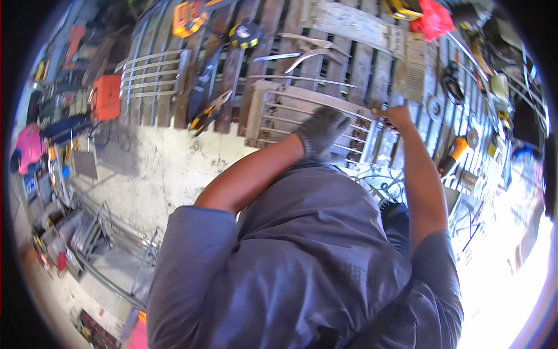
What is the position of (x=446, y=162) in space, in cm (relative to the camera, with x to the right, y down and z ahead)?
(73.3, -7.3, 55.2)

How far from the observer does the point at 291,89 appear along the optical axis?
1.530 feet

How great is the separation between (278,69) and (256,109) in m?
0.138

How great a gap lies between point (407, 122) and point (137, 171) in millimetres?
2226

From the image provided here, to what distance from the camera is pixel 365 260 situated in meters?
0.220

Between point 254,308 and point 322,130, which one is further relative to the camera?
point 322,130

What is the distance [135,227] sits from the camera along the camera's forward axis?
5.881 ft

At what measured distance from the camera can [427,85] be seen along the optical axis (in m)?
0.423

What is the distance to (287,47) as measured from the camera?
408mm

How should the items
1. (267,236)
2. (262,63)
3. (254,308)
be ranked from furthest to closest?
1. (262,63)
2. (267,236)
3. (254,308)

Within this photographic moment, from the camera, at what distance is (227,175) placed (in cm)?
34.6

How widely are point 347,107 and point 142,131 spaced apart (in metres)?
1.773

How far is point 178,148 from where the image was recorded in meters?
1.408

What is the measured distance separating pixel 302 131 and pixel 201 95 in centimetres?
31.7

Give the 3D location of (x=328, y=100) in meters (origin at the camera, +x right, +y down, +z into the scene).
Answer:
(0.132, -0.229, 0.480)

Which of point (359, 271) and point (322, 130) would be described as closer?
point (359, 271)

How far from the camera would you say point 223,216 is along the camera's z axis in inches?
10.58

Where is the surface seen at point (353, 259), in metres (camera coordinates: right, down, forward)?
(0.097, 0.112, 0.215)

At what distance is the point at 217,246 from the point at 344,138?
46.4 cm

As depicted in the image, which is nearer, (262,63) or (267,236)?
(267,236)

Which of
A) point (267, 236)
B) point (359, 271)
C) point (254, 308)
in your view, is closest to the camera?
point (254, 308)

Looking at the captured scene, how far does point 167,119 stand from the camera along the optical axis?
1.597 ft

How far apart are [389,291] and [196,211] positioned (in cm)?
30.7
